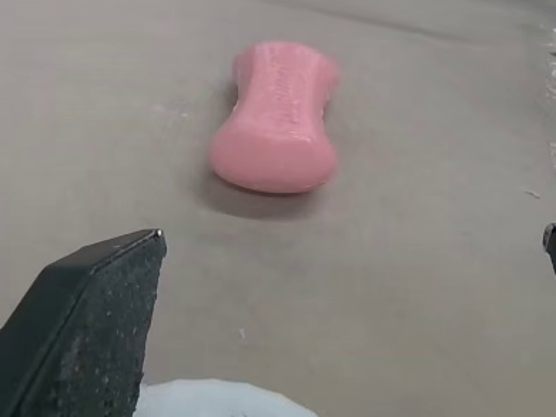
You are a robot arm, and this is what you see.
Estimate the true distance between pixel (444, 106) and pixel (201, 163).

~5.4 inches.

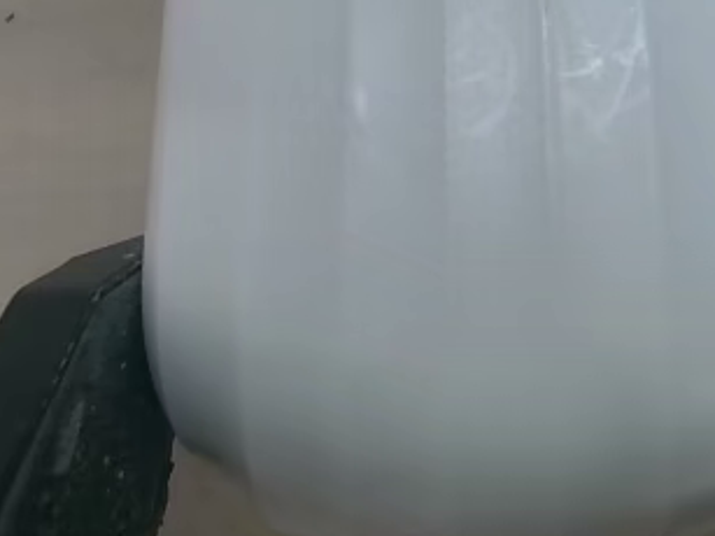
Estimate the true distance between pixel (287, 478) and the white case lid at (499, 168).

~1.1 inches.

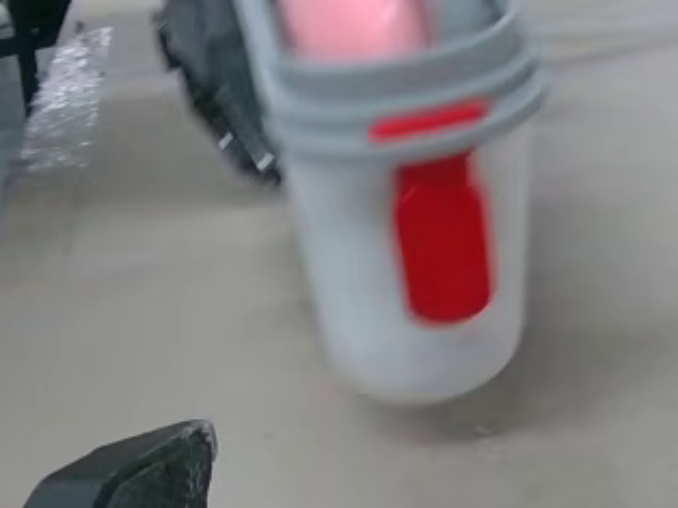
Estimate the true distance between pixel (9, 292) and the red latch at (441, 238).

~7.1 inches.

